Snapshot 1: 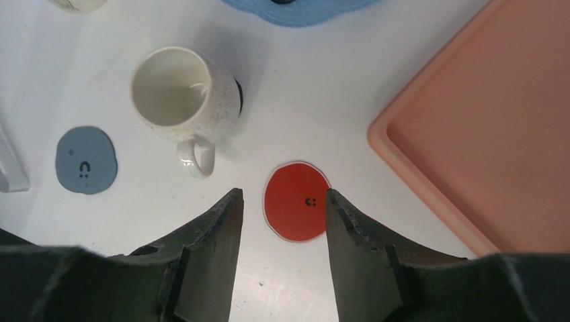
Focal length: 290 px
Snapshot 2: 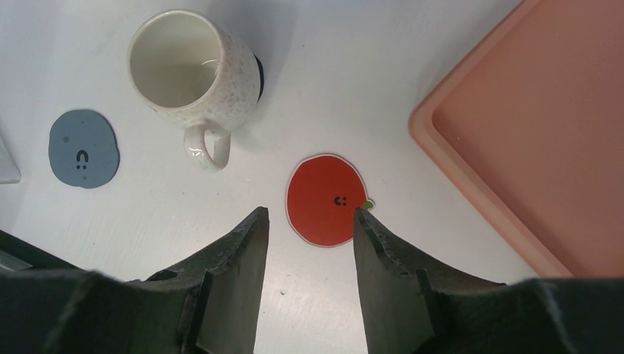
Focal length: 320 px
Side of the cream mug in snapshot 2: left.
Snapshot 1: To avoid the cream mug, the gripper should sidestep right.
